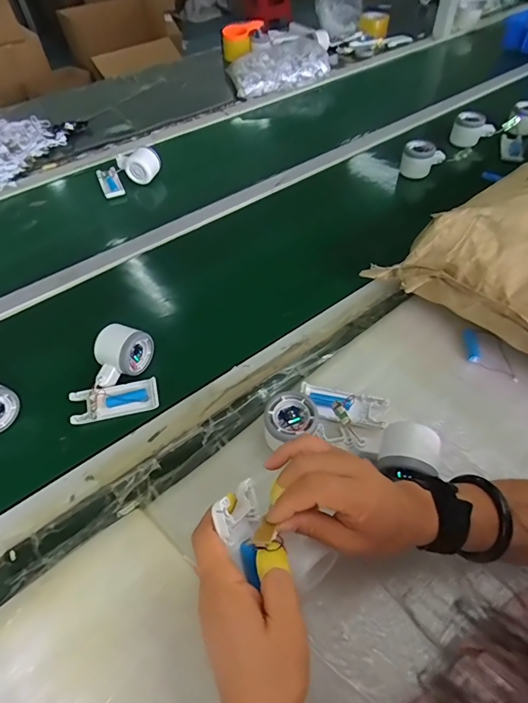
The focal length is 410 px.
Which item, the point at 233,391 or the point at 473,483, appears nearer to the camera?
the point at 473,483

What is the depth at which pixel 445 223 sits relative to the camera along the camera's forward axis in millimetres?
476

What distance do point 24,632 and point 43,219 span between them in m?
0.68

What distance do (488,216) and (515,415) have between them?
0.24 m

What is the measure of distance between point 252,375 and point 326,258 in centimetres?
48.9

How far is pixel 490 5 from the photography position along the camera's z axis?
1.44m

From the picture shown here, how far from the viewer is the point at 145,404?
1.693ft

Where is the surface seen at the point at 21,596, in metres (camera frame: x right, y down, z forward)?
(-0.222, 0.224, 0.378)

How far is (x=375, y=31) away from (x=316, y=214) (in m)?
0.82

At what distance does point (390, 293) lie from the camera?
0.62 meters

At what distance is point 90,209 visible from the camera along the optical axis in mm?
815

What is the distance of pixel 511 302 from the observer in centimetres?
44.9

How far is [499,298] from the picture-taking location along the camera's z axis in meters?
0.45

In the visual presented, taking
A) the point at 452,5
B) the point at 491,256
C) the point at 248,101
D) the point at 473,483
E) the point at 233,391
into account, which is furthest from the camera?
the point at 452,5

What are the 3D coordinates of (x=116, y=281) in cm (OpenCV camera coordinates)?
(-43.3, -20.5, 121.7)

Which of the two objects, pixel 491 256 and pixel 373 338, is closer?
pixel 491 256

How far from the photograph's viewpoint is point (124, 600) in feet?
1.23

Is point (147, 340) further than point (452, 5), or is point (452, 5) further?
point (452, 5)

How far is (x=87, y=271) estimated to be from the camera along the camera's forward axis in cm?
70.8

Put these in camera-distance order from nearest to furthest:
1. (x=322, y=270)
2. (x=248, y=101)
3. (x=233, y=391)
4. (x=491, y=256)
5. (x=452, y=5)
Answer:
(x=491, y=256)
(x=233, y=391)
(x=322, y=270)
(x=248, y=101)
(x=452, y=5)

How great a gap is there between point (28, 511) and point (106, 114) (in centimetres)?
97.2

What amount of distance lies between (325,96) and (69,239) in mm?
830

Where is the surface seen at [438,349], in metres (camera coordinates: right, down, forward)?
(0.233, -0.002, 0.551)
